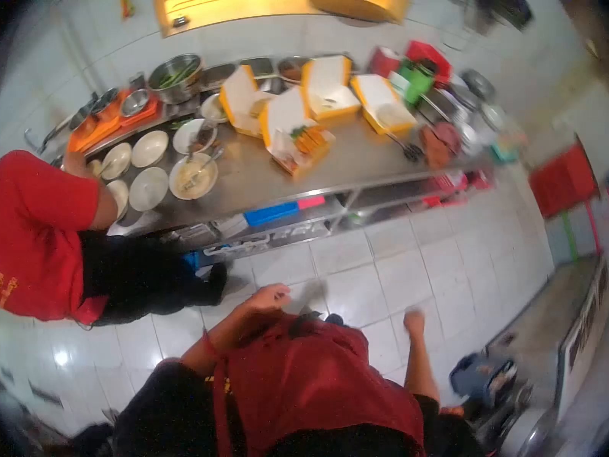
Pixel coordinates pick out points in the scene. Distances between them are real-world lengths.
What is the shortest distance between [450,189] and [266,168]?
3.436ft

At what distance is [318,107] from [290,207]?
431 mm

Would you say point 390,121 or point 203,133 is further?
point 390,121

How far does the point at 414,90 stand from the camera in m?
0.82

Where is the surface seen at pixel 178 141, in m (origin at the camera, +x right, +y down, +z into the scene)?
(-0.428, -0.295, 0.675)

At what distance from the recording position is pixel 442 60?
78.4 centimetres

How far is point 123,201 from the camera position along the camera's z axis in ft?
1.86

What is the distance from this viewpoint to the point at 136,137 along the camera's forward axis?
647mm

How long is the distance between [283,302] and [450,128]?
98.3 centimetres

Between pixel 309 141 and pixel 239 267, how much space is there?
969 mm

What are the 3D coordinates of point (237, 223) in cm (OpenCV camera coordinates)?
(-28.0, -2.1, 96.2)

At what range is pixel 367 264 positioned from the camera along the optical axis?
1526 millimetres

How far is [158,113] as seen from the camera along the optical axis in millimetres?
661

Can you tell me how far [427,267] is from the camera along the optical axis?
156.2 centimetres

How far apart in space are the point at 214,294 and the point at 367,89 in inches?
53.10

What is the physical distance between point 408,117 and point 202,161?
2.681 ft

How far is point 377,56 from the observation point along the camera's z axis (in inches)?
32.88

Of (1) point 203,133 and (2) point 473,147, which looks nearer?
(1) point 203,133

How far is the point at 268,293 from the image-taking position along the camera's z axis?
58.0 cm

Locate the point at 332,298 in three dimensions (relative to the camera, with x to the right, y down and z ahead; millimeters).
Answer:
(179, 451, 1453)
